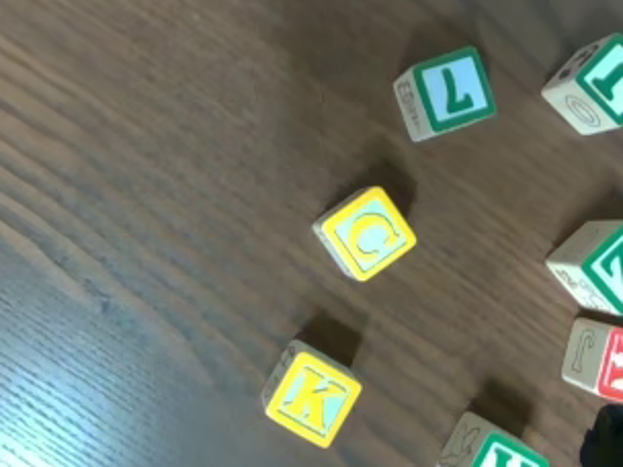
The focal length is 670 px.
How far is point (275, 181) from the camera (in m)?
0.30
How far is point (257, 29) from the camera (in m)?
0.31
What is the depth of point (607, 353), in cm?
28.0
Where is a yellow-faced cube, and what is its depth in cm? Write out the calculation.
Location: (365, 232)
Edge pixels: (343, 201), (387, 265)
Span in the image = √((387 − 343)² + (265 − 201)²) = 78 px
Actual span ≈ 3.2 cm
Distance = focal length × actual span / span in the image = 670 × 3.2 / 78 = 27.5 cm
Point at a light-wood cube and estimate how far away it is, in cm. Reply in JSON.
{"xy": [607, 263], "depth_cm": 28.1}
